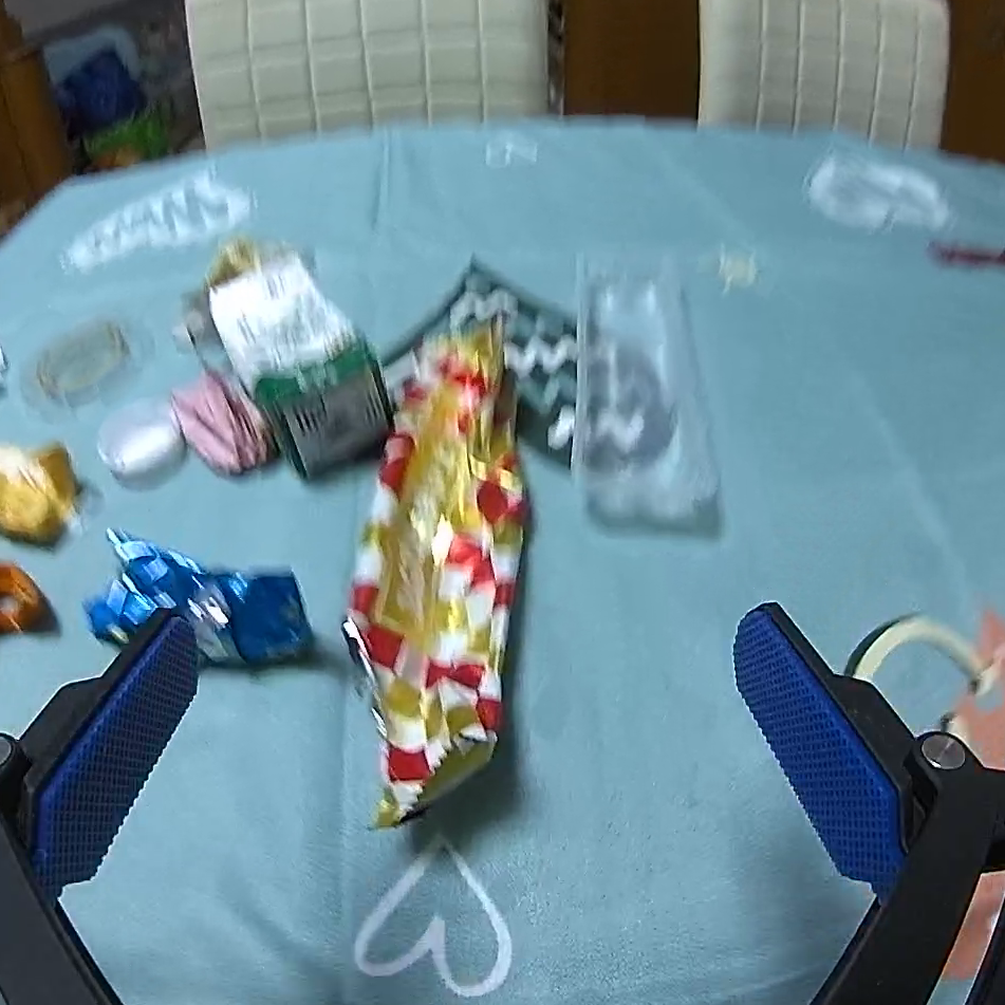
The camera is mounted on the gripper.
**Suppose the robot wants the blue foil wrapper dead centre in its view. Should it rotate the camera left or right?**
left

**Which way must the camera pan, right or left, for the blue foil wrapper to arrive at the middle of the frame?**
left

